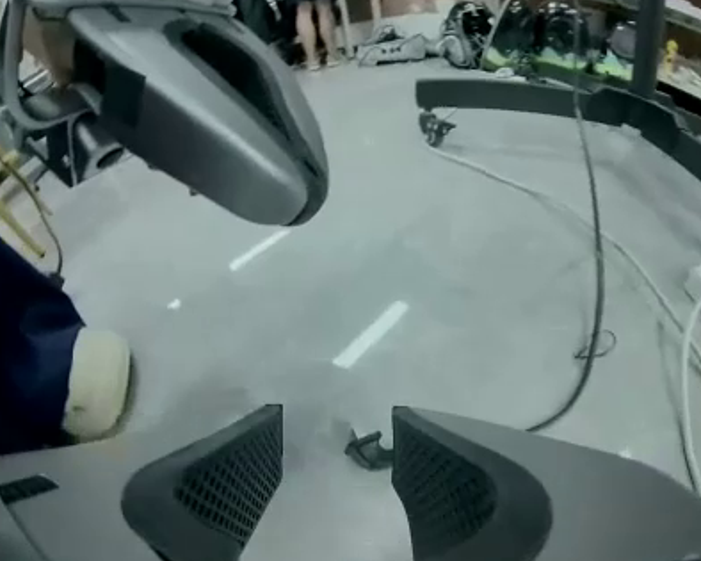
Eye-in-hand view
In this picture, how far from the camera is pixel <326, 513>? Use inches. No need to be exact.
~6 inches
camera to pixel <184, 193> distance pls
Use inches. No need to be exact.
~19 inches
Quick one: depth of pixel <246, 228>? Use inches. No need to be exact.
~14 inches
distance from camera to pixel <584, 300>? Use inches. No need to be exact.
~9 inches
